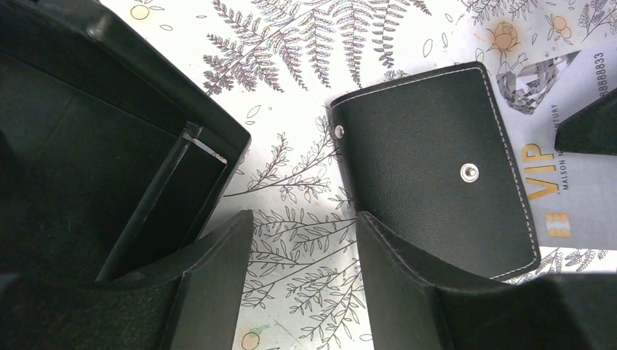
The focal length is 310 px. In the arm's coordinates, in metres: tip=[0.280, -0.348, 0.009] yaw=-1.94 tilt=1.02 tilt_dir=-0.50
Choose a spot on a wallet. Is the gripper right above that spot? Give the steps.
Wallet: at (429, 169)
Where the gripper would land: (302, 217)
Gap right in the picture ~ 0.056 m
Gap up in the picture ~ 0.023 m
Picture right, in the arm's axes = (cos(yaw), sin(yaw)) = (cos(-1.94), sin(-1.94)) = (-0.361, -0.933)
Picture up, in the arm's axes = (-sin(yaw), cos(yaw)) = (0.933, -0.361)
Move = gap right * picture right + gap up * picture up = 0.056 * (-0.361, -0.933) + 0.023 * (0.933, -0.361) = (0.001, -0.061) m
New position = tip + move = (0.280, -0.348) + (0.001, -0.061) = (0.281, -0.409) m
Length of the move = sqrt(0.001**2 + (-0.061)**2) = 0.061 m
Lined up (within 0.02 m)? 0.061 >= 0.02, so no
